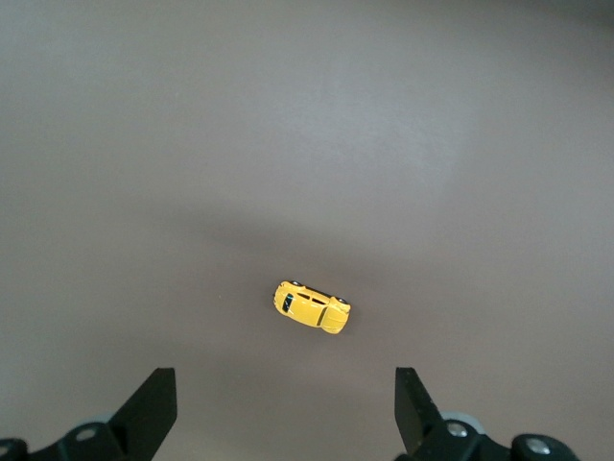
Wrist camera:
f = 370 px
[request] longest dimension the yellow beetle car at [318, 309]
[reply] 4.2 inches
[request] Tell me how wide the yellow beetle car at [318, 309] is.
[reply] 1.9 inches
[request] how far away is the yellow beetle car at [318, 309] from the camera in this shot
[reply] 19.5 inches
